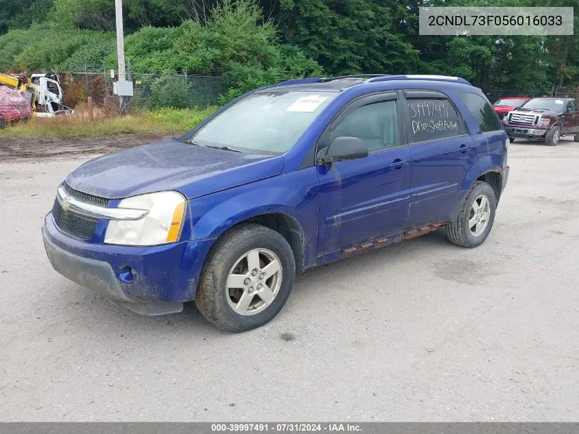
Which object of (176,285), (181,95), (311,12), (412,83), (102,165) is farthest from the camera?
(311,12)

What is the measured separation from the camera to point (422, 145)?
16.7ft

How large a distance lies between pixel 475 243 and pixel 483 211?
37 cm

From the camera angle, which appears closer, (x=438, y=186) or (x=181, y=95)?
(x=438, y=186)

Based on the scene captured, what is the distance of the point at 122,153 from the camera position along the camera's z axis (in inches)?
180

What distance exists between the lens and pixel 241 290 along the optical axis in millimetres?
3811

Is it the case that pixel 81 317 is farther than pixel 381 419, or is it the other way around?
pixel 81 317

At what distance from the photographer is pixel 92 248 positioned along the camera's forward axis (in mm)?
3456

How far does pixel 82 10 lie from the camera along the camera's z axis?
3454cm

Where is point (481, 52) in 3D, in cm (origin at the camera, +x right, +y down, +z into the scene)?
(1237, -1062, 3484)

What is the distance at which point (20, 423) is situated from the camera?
2.78 metres

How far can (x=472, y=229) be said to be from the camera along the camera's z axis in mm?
5940

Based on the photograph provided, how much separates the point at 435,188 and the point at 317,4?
91.6 feet

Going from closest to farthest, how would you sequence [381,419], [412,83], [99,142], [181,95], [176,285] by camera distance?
[381,419], [176,285], [412,83], [99,142], [181,95]

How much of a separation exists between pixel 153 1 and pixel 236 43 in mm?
9243

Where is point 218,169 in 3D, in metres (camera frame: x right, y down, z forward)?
(-0.50, -0.34, 3.80)

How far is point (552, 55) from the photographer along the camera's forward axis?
43.0m

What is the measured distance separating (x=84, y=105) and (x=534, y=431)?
21535 millimetres

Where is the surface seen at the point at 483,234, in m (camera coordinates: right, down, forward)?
(2.19, 0.20, 6.07)

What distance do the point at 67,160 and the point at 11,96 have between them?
7.08 metres

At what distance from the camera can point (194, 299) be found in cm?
369

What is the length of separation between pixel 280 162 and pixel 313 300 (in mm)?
1202

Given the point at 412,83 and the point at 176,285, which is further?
the point at 412,83
